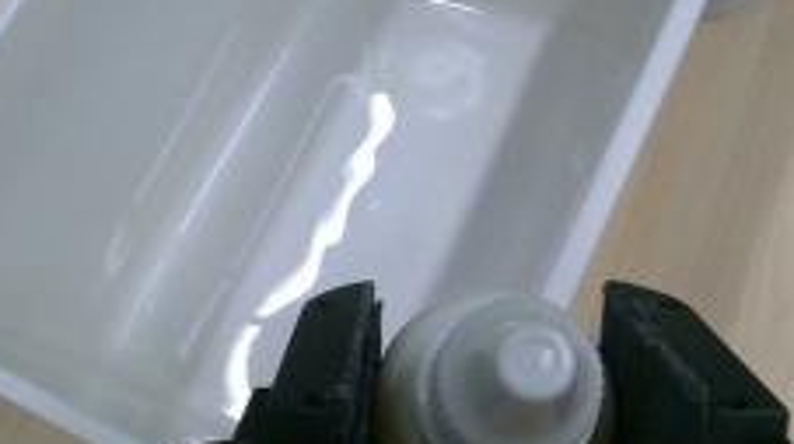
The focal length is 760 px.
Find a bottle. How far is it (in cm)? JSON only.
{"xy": [494, 407], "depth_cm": 8.2}
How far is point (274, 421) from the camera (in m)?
0.07
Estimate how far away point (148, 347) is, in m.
0.32
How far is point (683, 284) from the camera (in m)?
0.31
